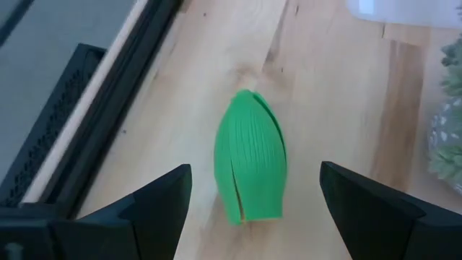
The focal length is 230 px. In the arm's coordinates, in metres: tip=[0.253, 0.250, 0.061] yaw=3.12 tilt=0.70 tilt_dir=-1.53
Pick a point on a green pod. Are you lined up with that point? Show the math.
Green pod: pixel (251, 166)
Spot straight below the gripper: (254, 182)
Error right in the image: about 0.000 m
Error up in the image: about 0.009 m
Image right, in the arm's axes = (cos(yaw), sin(yaw)) = (cos(3.12), sin(3.12)) = (-1.000, 0.022)
Image up, in the arm's axes = (-sin(yaw), cos(yaw)) = (-0.022, -1.000)
Move = error right * image right + error up * image up = 0.000 * (-1.000, 0.022) + 0.009 * (-0.022, -1.000) = (0.000, -0.009) m
Target = tip + move = (0.253, 0.250) + (0.000, -0.009) = (0.253, 0.241) m
Distance to move = sqrt(0.000^2 + (-0.009)^2) = 0.009 m
Lined up (within 0.02 m)? 0.009 < 0.02, so yes
